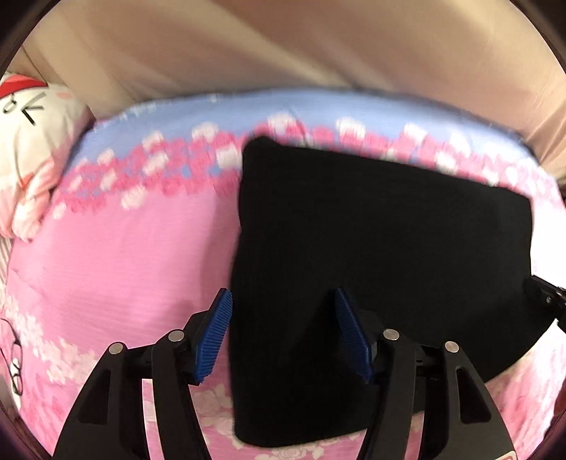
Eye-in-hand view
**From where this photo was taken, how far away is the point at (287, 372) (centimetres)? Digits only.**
11.1

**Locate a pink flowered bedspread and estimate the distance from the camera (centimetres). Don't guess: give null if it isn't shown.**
(117, 255), 17.6 cm

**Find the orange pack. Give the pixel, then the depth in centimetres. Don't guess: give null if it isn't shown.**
null

